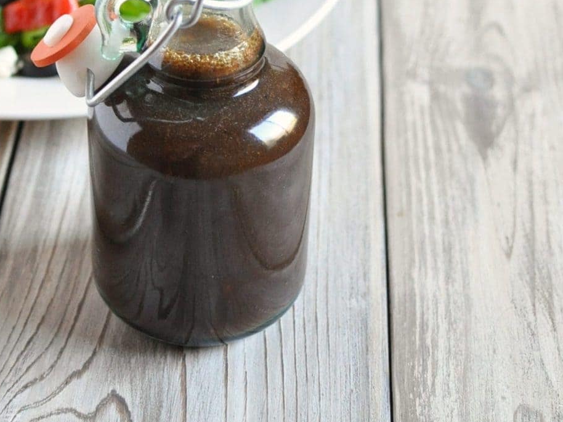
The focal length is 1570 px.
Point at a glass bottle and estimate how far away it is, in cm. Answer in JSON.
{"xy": [202, 127], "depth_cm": 44.5}
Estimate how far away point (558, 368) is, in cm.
48.7
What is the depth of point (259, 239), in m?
0.47
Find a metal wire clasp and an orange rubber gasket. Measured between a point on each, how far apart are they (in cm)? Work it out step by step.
Metal wire clasp: pixel (166, 32), depth: about 42.9 cm
Orange rubber gasket: pixel (68, 39), depth: about 45.0 cm
Gap across the image: about 2.9 cm
Depth gap = 45.0 - 42.9 = 2.1 cm
Straight-line distance = sqrt(gap across the image^2 + depth gap^2) = sqrt(2.9^2 + 2.1^2) = 3.6 cm
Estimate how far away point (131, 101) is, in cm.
45.1
